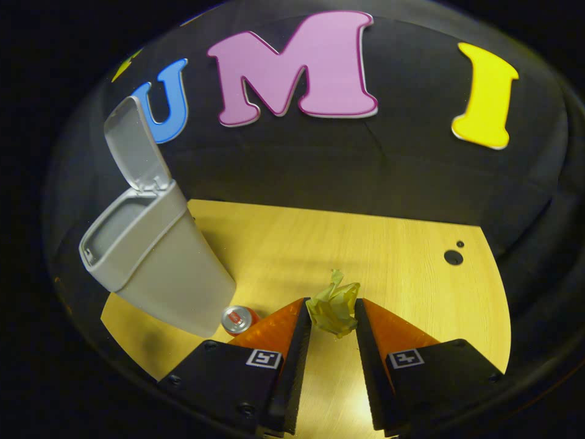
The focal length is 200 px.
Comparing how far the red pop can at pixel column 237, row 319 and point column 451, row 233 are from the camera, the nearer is the red pop can at pixel column 237, row 319.
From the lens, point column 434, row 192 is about 0.362 m away.
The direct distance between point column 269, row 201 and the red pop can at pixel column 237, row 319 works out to 0.403 m.
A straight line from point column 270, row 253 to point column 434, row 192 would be 0.433 m long.
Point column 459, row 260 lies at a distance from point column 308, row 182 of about 0.446 m.
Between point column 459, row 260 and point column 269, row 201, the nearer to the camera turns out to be point column 459, row 260.
